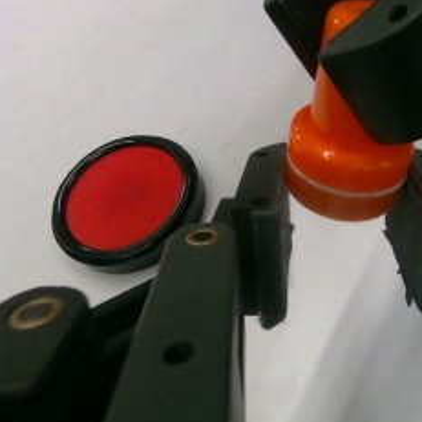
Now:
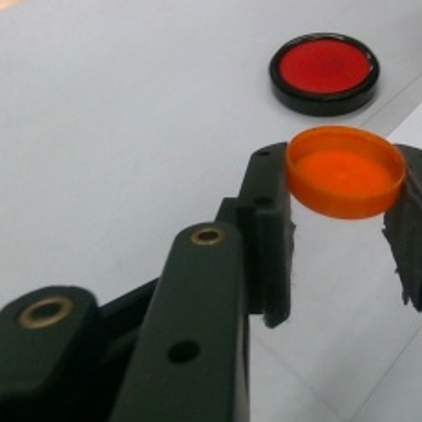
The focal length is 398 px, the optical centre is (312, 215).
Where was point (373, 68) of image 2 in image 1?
[187, 188]
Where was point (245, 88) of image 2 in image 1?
[34, 240]
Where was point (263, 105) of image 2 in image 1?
[56, 265]
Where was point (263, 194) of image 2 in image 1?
on the gripper
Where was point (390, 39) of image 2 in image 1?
[225, 115]
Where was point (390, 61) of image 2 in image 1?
[224, 153]
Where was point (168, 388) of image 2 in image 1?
on the gripper
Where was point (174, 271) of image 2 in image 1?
on the gripper
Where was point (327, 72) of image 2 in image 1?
[128, 205]
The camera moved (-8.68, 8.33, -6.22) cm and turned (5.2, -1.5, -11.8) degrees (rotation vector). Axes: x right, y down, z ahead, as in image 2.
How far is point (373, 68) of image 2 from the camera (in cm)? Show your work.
In image 1: (187, 188)
Lens distortion: small
With the camera's turn undone = (187, 188) rotated by (-5.2, 1.5, 11.8) degrees = (203, 200)
Shift in x = 203 - 373 = -170 px
Pixels from centre = 203 - 312 = -109 px
Depth = (focal length * move right - pixels from centre * move ahead) / shift = (398 * (-8.68) - (-109) * (-6.22)) / (-170) = (-3454.64 - 677.98) / (-170) = -4132.62 / (-170) = 24.3 cm
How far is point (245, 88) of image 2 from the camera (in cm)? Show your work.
In image 1: (34, 240)
Lens distortion: small
With the camera's turn undone = (34, 240) rotated by (-5.2, 1.5, 11.8) degrees = (45, 220)
Shift in x = 45 - 245 = -200 px
Pixels from centre = 45 - 312 = -267 px
Depth = (focal length * move right - pixels from centre * move ahead) / shift = (398 * (-8.68) - (-267) * (-6.22)) / (-200) = (-3454.64 - 1660.74) / (-200) = -5115.38 / (-200) = 25.6 cm
